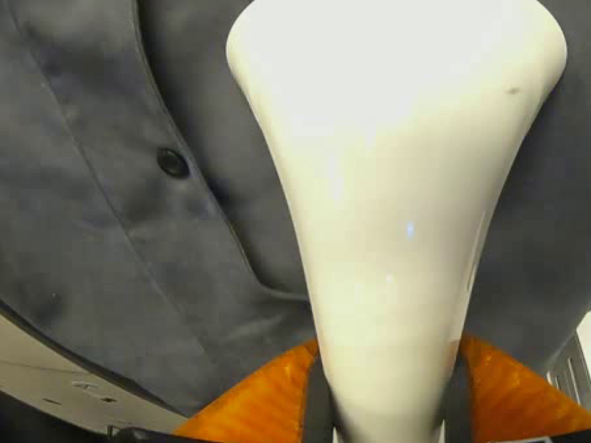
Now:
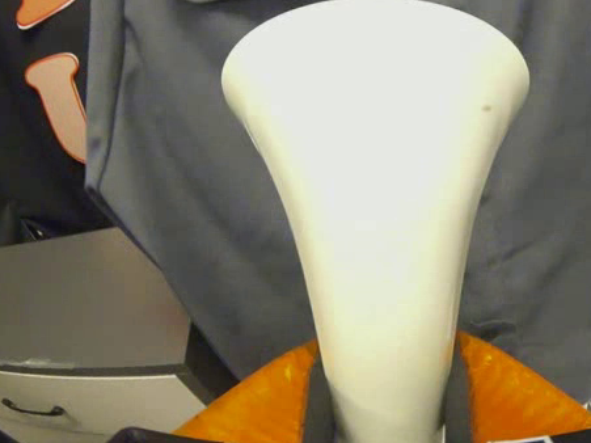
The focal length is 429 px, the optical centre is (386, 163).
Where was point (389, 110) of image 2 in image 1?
moved
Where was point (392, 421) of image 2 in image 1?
moved
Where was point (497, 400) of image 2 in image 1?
on the gripper
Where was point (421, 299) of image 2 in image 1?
moved
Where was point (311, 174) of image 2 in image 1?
moved
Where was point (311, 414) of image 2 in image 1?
on the gripper
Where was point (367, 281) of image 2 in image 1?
moved
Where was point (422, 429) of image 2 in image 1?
moved
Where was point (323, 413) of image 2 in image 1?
on the gripper
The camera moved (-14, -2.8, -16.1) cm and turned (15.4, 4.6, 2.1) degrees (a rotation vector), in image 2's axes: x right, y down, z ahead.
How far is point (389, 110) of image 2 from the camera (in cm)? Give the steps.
Match in image 1: it moved, so can't triangulate
Depth by eye ≈ 10.9 cm
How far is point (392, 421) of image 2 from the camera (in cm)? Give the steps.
Match in image 1: it moved, so can't triangulate
Depth by eye ≈ 10.0 cm
